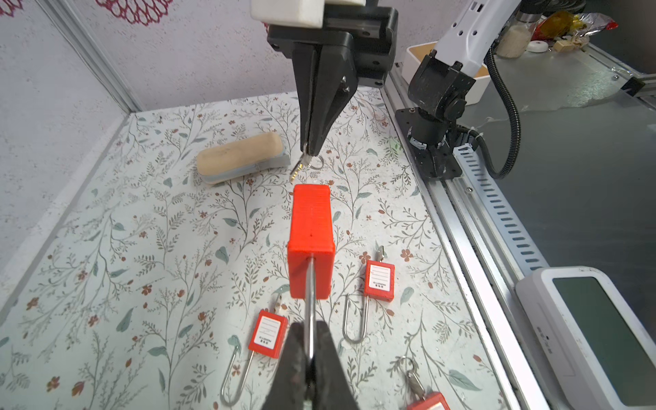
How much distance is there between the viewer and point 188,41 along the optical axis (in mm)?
598

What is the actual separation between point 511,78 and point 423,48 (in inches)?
8.94

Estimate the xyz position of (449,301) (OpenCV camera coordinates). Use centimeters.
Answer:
(19.2, 12.6, 31.1)

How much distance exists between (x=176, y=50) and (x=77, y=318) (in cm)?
60.5

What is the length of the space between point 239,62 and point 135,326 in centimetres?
62.0

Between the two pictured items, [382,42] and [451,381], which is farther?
[451,381]

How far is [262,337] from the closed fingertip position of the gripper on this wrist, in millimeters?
235

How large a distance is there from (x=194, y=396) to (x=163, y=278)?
17.0 cm

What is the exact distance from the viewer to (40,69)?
1.630ft

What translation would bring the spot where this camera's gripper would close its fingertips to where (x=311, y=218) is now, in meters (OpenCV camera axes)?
(0.002, -0.044, 0.015)

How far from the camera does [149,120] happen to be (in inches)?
25.08

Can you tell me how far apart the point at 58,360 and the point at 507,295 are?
2.060 feet

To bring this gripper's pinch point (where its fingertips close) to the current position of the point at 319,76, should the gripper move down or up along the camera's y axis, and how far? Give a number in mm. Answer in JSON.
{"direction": "up", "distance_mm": 144}

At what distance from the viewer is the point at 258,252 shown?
38.2 centimetres

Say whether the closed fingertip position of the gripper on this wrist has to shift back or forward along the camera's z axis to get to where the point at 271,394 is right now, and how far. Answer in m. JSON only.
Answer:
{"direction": "back", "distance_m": 0.033}

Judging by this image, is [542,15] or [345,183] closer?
[345,183]

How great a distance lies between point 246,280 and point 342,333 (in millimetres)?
159

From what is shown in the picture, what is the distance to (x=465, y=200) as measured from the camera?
39.3 centimetres

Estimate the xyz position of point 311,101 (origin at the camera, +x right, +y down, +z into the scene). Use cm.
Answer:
(0.2, -7.8, 19.1)

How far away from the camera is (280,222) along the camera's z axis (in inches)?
16.11

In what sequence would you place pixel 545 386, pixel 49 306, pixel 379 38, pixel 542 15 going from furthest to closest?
1. pixel 542 15
2. pixel 49 306
3. pixel 545 386
4. pixel 379 38

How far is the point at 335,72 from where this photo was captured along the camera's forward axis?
175mm

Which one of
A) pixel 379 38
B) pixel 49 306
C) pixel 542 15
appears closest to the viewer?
pixel 379 38

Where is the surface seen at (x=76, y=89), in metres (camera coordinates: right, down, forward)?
(-0.574, -0.264, 0.568)

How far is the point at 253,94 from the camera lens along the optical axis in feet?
2.329

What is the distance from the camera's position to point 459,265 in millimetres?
342

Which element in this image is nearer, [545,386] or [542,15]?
[545,386]
